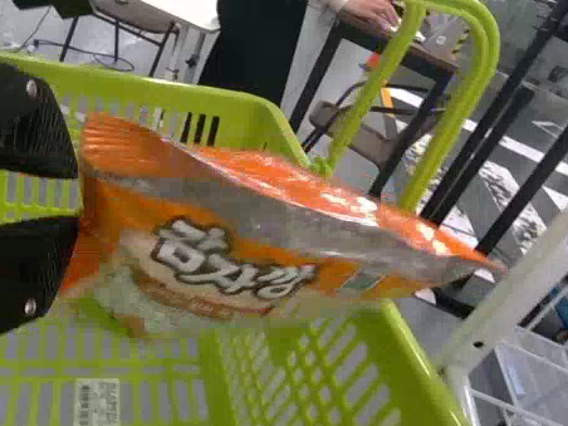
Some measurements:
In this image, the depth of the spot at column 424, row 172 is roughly 0.9 feet.
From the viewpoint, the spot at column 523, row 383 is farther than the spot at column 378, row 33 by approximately 1.7 feet.
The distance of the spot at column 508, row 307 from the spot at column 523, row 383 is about 5.9 feet.
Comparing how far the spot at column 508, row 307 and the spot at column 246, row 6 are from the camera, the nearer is the spot at column 508, row 307.
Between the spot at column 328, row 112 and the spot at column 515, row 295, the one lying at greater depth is the spot at column 328, row 112.
